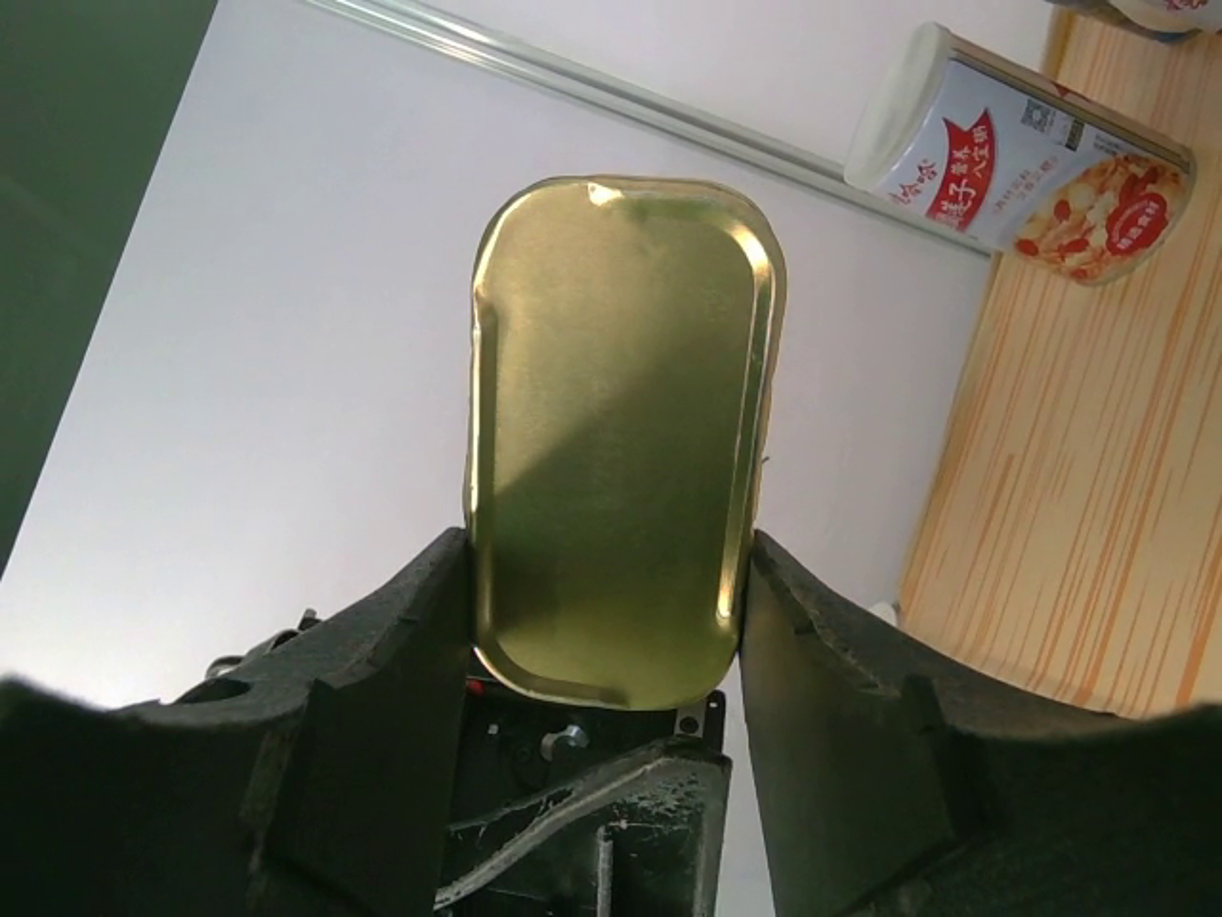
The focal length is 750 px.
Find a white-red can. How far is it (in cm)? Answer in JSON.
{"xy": [974, 142], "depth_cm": 28.4}
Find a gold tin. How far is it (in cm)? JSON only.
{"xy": [625, 323], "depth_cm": 11.6}
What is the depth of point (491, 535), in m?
0.13
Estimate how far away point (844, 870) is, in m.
0.08
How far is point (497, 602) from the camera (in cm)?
13.0
